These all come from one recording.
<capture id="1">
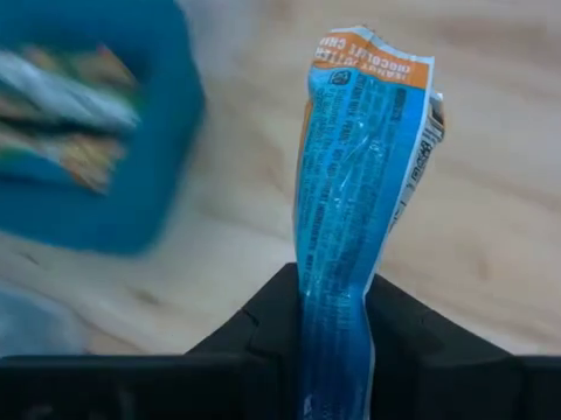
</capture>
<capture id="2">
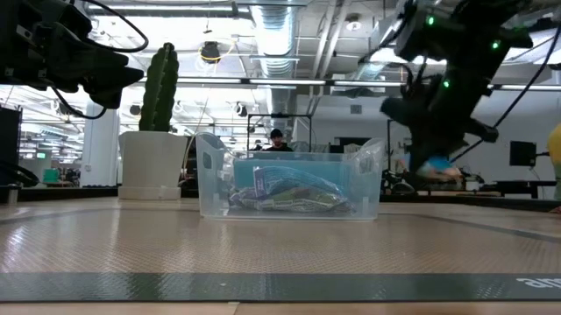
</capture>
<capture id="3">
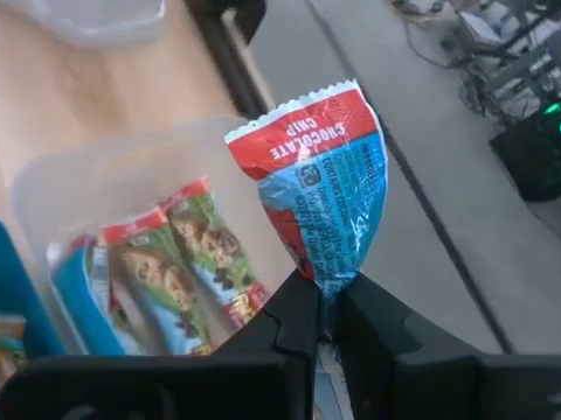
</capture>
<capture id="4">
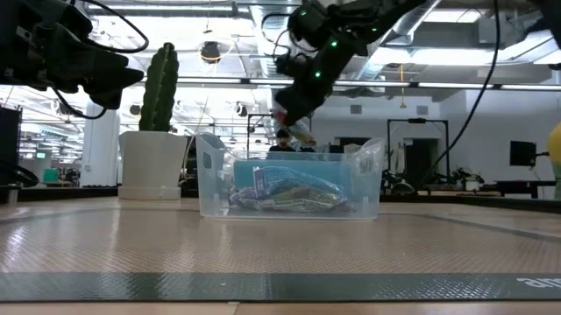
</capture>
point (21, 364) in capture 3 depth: 179 millimetres
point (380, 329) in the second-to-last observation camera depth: 67 millimetres
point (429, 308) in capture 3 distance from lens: 1517 millimetres
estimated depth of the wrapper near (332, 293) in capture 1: 82 millimetres
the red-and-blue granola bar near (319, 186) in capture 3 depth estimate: 81 millimetres
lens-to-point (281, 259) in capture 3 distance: 307 millimetres
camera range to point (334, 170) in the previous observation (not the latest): 82 millimetres
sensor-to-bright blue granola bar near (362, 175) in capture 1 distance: 81 millimetres
